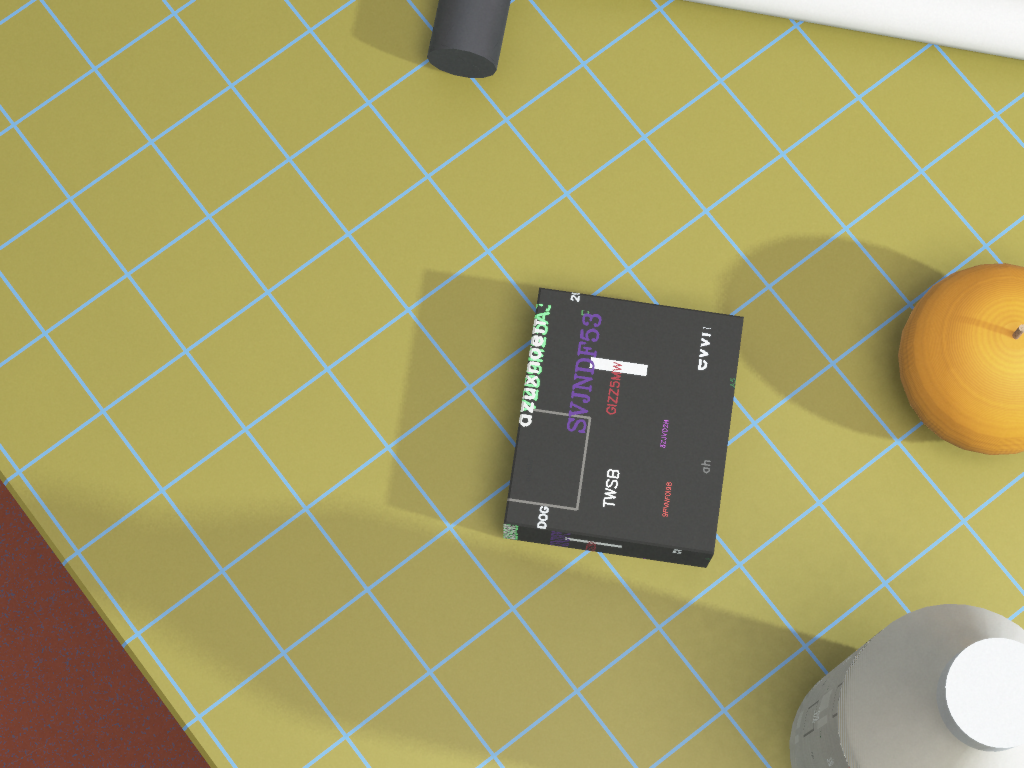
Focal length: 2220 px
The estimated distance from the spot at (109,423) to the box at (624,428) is 19 cm.
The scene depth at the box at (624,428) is 79 cm.
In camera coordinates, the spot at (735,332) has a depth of 80 cm.
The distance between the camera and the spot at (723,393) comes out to 79 cm.
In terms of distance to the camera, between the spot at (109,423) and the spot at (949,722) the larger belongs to the spot at (109,423).
